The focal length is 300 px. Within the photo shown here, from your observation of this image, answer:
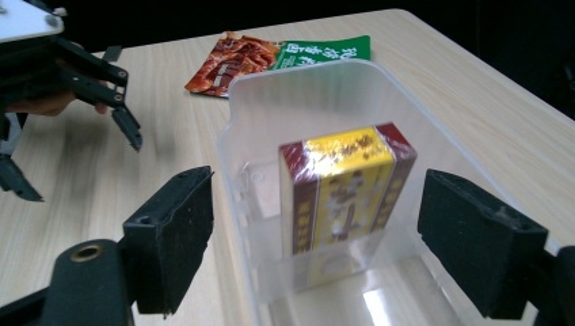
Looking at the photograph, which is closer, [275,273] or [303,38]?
[275,273]

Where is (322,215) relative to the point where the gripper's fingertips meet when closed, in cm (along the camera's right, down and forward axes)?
(0.8, 1.8, 2.8)

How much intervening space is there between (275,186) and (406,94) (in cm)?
13.5

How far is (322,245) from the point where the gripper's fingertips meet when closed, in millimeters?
67

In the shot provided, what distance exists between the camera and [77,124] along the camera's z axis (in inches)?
13.30

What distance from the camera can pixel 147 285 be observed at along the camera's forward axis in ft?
0.217

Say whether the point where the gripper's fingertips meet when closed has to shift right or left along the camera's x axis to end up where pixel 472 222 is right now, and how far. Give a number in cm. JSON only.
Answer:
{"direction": "right", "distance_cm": 3.9}

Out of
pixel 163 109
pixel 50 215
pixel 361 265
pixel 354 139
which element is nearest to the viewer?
pixel 354 139

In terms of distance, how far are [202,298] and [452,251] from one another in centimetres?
18.0

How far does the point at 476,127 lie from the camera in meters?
0.331

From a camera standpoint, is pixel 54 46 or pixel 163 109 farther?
pixel 163 109

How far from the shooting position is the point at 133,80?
0.396 metres

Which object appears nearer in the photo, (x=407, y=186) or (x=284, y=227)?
(x=284, y=227)

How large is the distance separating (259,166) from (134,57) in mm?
296

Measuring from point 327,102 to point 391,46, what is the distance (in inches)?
9.97

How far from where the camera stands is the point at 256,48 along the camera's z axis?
430 millimetres

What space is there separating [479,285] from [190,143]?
0.292 metres

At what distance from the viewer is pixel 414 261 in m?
0.227

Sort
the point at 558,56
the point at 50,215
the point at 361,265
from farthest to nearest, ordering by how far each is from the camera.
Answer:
the point at 558,56, the point at 50,215, the point at 361,265

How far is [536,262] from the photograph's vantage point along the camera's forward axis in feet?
0.212

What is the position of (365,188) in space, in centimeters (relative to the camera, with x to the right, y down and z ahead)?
(3.6, 1.2, 13.6)

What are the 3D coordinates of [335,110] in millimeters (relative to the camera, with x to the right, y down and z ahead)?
(46, -50, 280)

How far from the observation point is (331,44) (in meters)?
0.444

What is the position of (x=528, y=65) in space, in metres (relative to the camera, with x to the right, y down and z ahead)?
(0.897, -0.361, 1.089)

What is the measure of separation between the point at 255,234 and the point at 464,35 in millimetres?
1433

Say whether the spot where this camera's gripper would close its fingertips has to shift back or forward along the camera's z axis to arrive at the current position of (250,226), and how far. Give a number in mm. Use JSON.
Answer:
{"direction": "forward", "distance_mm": 67}

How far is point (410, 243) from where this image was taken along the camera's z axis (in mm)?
208
